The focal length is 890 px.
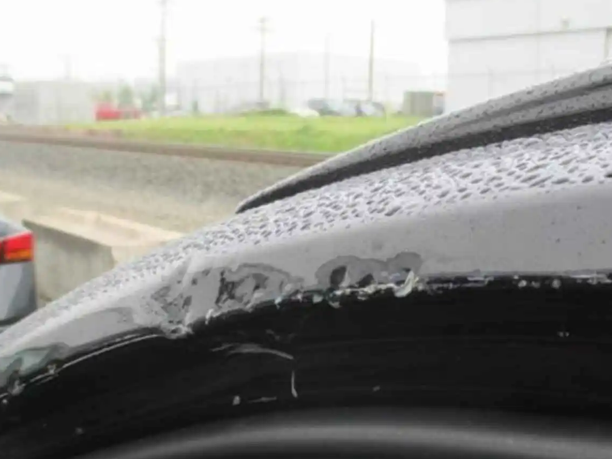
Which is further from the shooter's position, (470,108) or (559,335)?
(470,108)

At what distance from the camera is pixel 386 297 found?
71 cm

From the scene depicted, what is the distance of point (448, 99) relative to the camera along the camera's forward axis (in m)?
25.2

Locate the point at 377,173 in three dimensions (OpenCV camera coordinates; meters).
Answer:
(0.08, -0.06, 1.00)

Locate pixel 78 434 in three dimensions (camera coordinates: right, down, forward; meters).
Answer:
(-0.27, 0.24, 1.04)

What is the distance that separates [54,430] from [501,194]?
0.64 m

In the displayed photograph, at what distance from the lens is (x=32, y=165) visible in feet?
78.0

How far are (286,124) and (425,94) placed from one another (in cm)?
866

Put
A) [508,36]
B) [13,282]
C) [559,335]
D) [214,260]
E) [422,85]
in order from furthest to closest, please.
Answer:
[422,85]
[508,36]
[13,282]
[214,260]
[559,335]

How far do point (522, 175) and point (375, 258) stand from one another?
14cm

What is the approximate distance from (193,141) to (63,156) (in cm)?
428

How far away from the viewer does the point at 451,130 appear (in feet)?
3.38

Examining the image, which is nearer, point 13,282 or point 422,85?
point 13,282

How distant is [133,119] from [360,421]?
166ft

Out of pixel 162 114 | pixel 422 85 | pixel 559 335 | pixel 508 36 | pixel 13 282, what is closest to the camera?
pixel 559 335

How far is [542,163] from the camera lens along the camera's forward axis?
0.75 metres

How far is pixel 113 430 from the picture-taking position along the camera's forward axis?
1.02 meters

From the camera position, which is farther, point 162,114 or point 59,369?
point 162,114

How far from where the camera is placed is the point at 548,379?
0.69 meters

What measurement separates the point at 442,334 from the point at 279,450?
0.24m

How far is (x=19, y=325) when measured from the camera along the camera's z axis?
4.68 ft

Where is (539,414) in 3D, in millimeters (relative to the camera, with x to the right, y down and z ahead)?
(188, 149, 701)

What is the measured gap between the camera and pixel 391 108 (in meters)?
42.3
